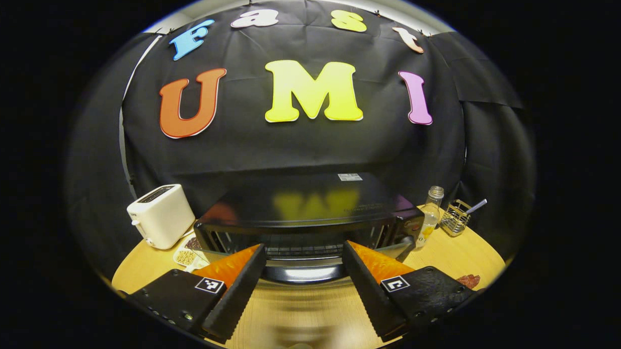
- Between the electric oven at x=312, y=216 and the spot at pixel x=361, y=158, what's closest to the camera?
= electric oven at x=312, y=216
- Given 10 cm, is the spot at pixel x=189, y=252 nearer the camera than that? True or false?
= false
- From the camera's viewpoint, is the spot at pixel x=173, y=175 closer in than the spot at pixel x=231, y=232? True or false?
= false
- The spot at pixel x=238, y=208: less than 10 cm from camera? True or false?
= false
